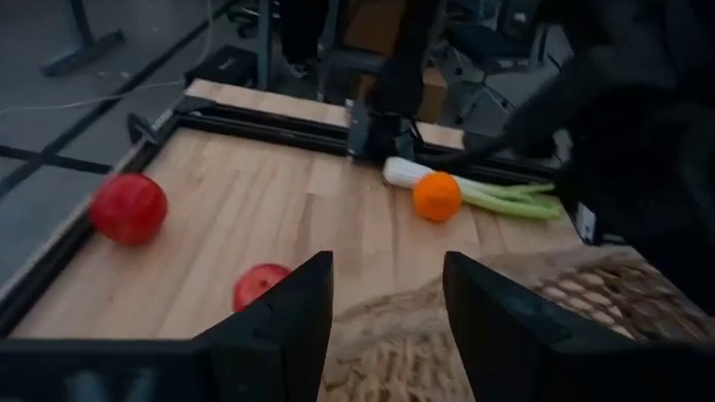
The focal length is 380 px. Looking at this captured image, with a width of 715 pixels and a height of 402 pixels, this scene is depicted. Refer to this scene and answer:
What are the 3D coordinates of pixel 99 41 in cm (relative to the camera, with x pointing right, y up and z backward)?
(-186.3, 115.7, -270.7)

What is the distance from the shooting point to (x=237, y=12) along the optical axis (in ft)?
11.842

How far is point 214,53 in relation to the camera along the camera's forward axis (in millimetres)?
2504

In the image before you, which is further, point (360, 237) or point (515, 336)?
point (360, 237)

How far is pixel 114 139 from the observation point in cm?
195.7

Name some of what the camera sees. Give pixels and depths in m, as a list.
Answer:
- small round orange (437, 196): 0.573 m
- long green-white leek (485, 193): 0.640 m

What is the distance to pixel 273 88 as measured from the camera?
2.593m

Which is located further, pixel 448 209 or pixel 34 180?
pixel 34 180

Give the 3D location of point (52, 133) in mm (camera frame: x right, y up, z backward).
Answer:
(-1554, 344, -1903)

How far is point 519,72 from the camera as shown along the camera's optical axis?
2808 mm

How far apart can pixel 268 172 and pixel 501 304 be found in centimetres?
58.3

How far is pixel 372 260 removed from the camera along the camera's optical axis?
52.3 centimetres

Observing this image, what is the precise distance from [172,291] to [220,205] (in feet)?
0.507

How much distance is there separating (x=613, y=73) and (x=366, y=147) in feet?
1.843

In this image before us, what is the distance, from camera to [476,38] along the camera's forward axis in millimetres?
2717

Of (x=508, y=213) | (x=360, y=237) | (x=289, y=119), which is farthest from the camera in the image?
(x=289, y=119)

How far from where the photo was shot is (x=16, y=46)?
8.150 feet

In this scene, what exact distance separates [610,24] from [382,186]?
486mm
